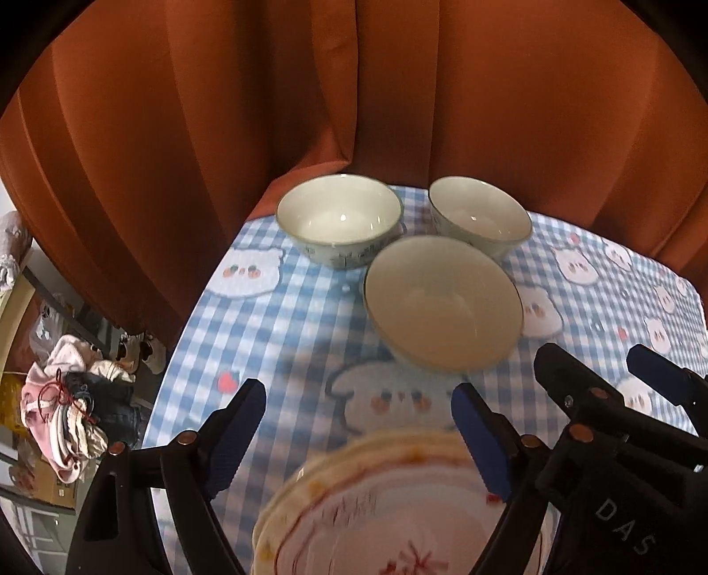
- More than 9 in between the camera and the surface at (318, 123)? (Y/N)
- Y.
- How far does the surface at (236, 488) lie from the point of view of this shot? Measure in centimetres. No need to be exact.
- 17 cm.
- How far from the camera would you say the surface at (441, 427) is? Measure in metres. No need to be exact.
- 0.21 m.
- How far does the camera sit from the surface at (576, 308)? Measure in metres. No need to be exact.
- 0.27 m.
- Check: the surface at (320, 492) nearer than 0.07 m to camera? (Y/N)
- N.
